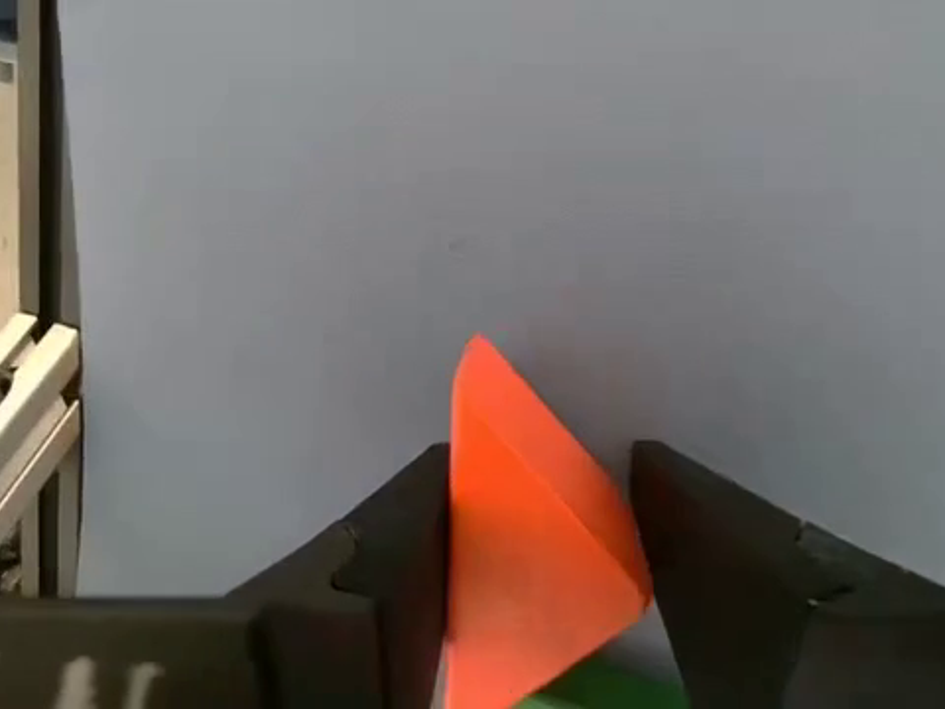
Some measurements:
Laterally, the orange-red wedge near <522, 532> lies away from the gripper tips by 5 mm to the left.
